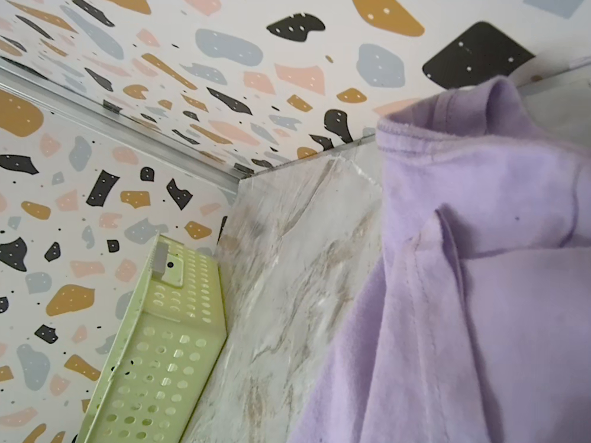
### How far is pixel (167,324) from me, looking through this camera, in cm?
37.3 cm.

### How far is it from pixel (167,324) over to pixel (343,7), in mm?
They're about 288 mm apart.

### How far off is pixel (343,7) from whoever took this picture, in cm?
Estimated at 19.8 cm.

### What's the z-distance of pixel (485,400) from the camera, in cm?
The camera is 11.0 cm from pixel (485,400).

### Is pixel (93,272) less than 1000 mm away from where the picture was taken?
Yes.

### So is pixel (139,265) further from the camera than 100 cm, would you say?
No.

